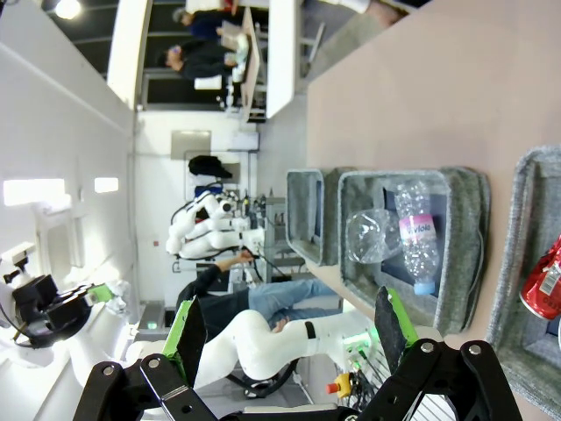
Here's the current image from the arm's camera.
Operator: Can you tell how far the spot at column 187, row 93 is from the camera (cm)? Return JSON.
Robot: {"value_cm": 567.5}
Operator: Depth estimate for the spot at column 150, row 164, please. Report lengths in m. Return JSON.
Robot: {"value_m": 5.484}
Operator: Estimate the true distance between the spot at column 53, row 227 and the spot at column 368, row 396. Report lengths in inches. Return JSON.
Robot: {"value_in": 112.1}
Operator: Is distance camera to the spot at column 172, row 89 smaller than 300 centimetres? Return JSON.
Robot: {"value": false}
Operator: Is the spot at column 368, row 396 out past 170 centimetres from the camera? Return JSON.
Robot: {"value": false}
